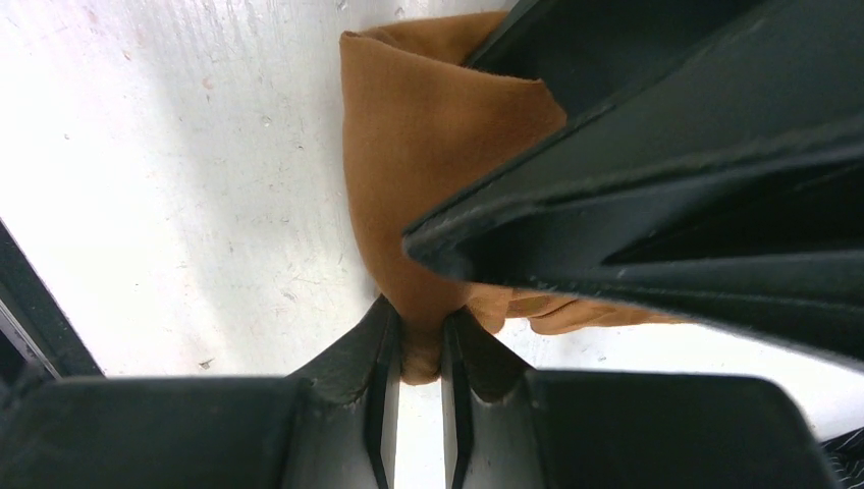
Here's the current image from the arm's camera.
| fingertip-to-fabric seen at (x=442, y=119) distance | 7.2 cm |
